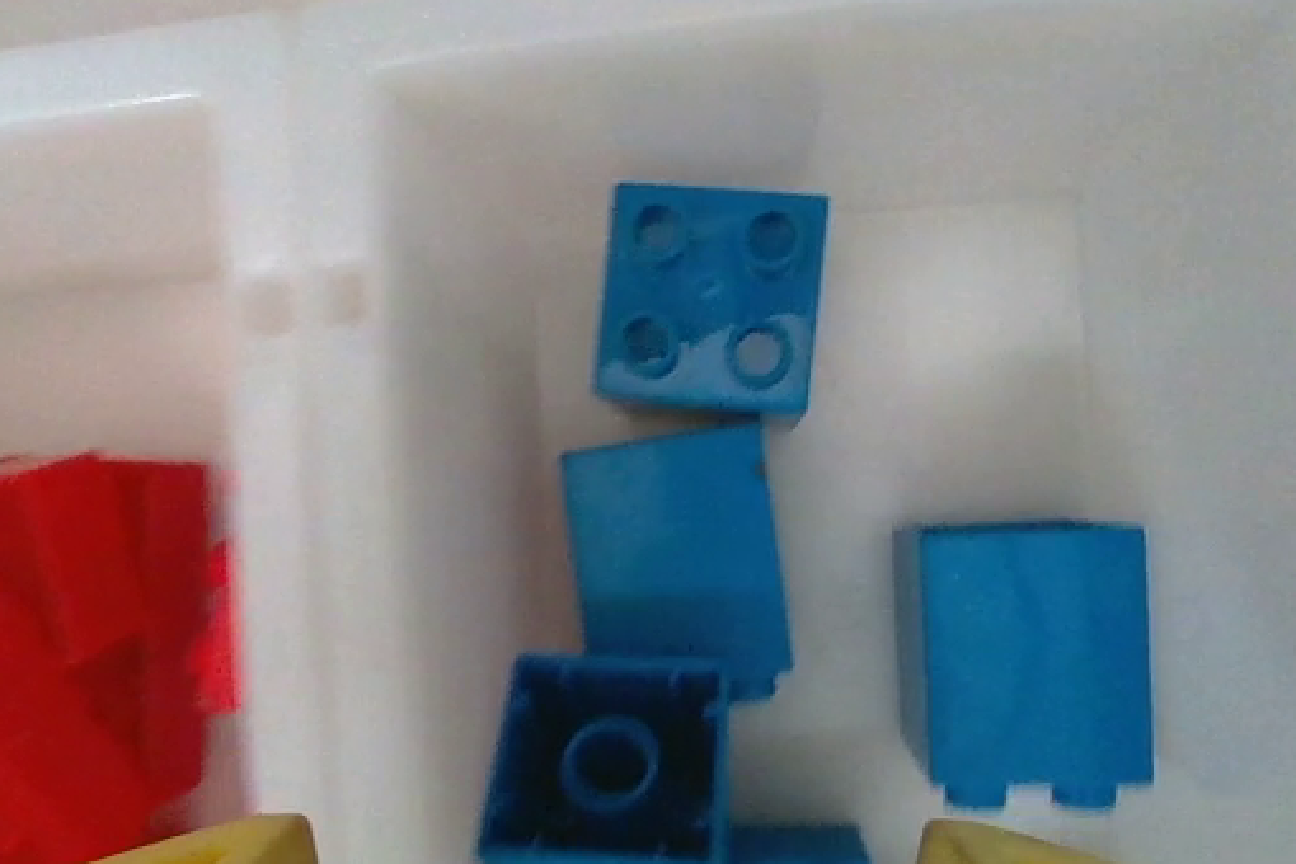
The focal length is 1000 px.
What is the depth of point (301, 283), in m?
0.12
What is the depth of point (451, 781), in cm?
12.5
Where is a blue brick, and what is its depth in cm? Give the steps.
Pixel: (672, 529)
Opposite edges: (577, 587), (778, 557)
Size in pixels = sqrt((778 - 577)^2 + (587 - 557)^2) = 203 px
Real size: about 3.1 cm
Distance = focal length * real size / size in pixels = 1000 * 3.1 / 203 = 15.3 cm
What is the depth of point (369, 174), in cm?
11.5
